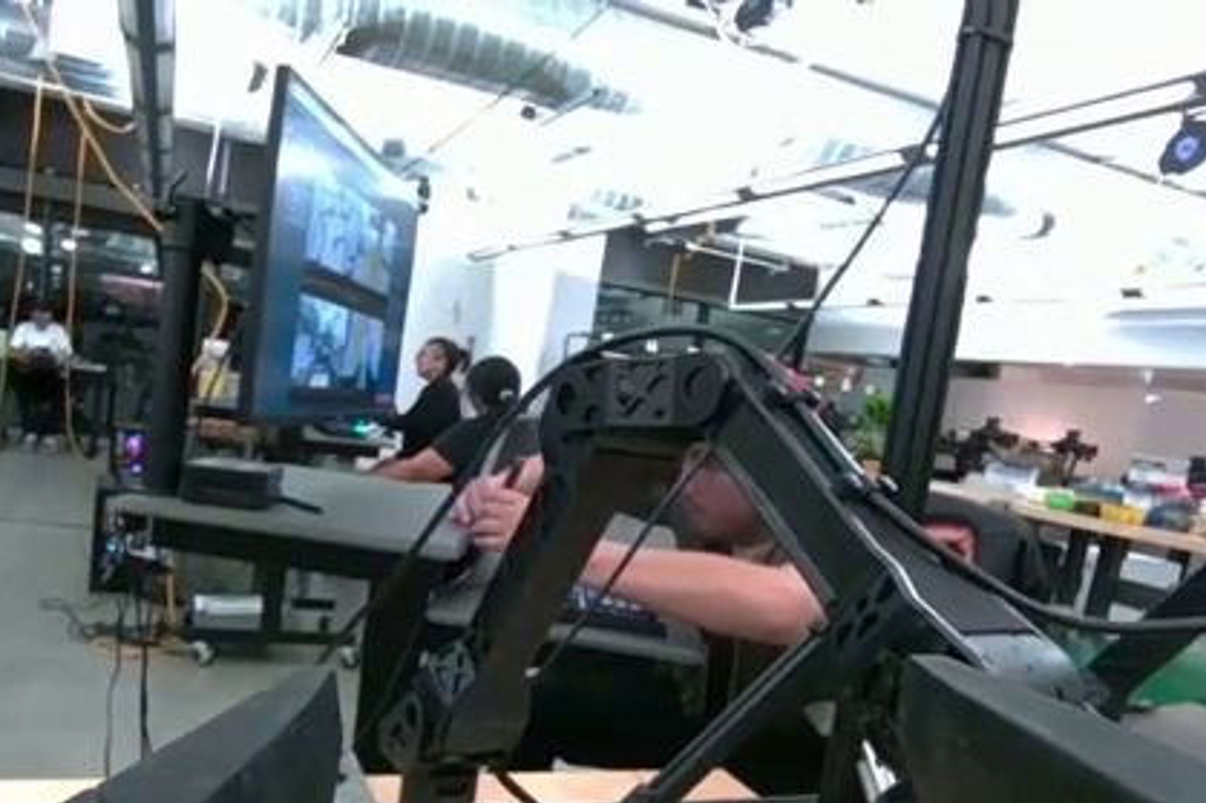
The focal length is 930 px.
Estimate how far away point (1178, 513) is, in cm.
348.9
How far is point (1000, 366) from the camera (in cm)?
582.8
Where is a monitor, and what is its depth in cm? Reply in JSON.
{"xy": [338, 220], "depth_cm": 131.2}
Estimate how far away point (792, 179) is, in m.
5.090
